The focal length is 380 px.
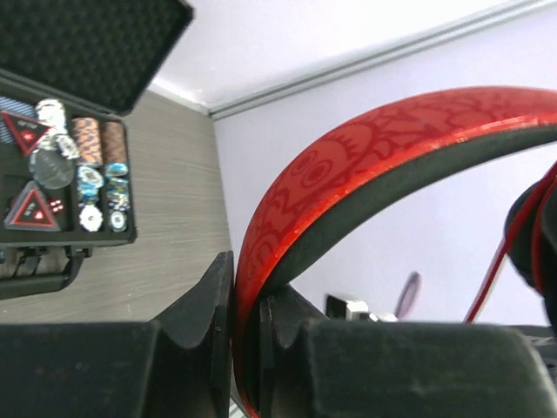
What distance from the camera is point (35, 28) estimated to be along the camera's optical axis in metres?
0.45

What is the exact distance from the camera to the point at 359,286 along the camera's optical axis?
2.913 ft

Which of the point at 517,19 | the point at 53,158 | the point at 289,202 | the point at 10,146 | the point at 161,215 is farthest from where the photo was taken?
the point at 517,19

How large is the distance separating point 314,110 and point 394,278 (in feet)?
1.45

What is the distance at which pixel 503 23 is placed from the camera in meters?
0.81

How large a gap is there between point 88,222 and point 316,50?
60.1 cm

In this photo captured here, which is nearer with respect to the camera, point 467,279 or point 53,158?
point 53,158

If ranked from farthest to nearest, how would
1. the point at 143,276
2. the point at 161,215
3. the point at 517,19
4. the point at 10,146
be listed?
the point at 517,19
the point at 161,215
the point at 143,276
the point at 10,146

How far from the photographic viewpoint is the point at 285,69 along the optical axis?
89.0 centimetres

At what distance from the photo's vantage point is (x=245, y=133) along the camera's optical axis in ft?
3.31

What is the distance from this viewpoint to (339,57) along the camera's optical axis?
88.7cm

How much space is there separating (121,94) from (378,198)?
61.0 centimetres

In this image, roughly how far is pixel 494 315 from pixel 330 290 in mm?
336

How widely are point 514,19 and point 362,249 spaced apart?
565 mm

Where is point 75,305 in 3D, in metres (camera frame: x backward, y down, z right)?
(-0.527, 0.141, -0.298)

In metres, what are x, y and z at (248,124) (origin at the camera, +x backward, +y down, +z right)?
(-1.006, -0.225, -0.082)

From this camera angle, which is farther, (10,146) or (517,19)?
(517,19)

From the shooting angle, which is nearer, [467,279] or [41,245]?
[41,245]

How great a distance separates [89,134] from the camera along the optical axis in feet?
1.73

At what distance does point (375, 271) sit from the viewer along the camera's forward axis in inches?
34.53

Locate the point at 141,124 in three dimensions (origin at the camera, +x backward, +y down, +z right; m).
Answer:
(-0.738, -0.169, -0.276)

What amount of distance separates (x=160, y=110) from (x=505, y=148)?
808 mm

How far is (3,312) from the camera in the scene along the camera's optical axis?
433 mm
